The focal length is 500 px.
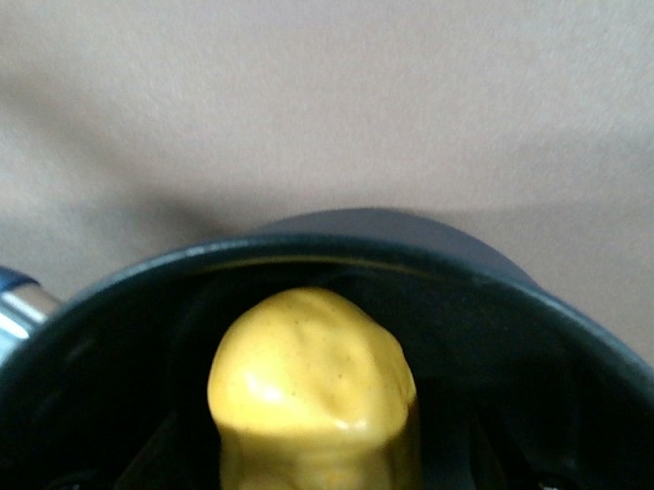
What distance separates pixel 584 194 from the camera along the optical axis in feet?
0.494

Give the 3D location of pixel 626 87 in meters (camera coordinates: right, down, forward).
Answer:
(0.091, -0.048, 0.142)

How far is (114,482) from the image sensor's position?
0.117 metres

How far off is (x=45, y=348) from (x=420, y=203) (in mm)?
110

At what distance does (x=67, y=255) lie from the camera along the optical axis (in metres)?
0.187

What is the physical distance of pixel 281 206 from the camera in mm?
169

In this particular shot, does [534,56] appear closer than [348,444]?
No

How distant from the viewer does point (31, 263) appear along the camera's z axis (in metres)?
0.190

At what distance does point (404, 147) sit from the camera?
15.8cm

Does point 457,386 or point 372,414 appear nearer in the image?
point 372,414

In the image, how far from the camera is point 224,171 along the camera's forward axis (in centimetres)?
17.0

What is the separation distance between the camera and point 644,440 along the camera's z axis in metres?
0.110

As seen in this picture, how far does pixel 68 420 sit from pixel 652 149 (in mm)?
185

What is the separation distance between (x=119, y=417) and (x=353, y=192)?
10.1 centimetres

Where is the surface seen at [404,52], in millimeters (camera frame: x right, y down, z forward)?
(24, -60, 152)

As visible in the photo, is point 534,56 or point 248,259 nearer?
point 248,259

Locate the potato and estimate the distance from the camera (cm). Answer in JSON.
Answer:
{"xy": [312, 401], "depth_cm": 12.5}

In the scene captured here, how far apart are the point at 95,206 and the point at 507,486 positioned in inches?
6.24
